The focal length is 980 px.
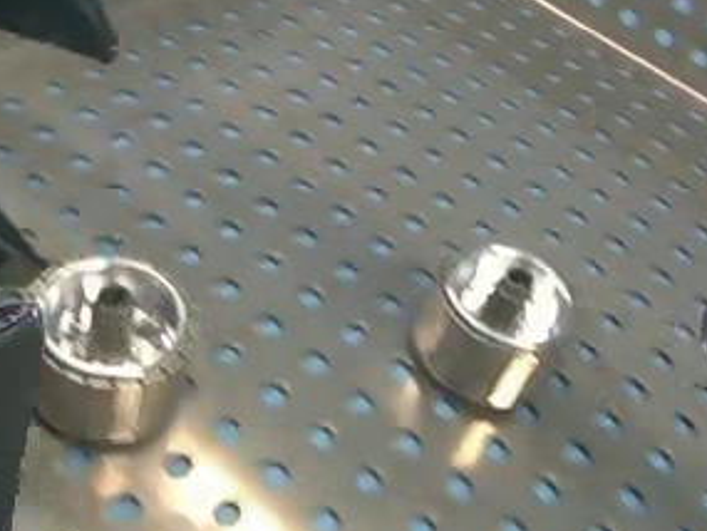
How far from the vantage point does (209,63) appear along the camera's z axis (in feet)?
1.066

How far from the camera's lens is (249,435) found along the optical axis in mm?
231

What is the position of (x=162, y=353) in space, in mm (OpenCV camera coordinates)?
(-42, 19, 212)

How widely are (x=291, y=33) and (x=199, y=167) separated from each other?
84mm

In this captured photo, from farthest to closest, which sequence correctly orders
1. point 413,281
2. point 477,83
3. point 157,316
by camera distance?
point 477,83
point 413,281
point 157,316

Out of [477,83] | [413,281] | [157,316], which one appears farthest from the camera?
[477,83]

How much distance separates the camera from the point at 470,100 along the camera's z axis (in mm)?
348

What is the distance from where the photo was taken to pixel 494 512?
9.25 inches

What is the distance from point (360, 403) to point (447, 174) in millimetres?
98

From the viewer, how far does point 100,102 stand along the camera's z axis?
298mm

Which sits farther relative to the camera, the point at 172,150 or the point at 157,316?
the point at 172,150

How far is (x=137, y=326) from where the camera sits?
0.224 metres

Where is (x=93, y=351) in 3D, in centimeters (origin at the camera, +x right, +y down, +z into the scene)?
(-5.7, 1.9, 21.1)

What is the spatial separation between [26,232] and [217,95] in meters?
0.088

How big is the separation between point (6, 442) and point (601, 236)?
25.2 centimetres

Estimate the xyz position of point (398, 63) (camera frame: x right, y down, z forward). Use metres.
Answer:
(0.015, -0.073, 0.352)

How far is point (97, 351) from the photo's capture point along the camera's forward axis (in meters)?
0.212

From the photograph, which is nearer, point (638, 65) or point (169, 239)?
point (169, 239)

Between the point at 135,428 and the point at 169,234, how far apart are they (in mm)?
68

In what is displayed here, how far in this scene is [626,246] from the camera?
0.314m

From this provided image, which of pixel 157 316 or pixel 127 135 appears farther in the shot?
pixel 127 135

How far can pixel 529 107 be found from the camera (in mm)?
353

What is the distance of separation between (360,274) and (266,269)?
2.6 centimetres
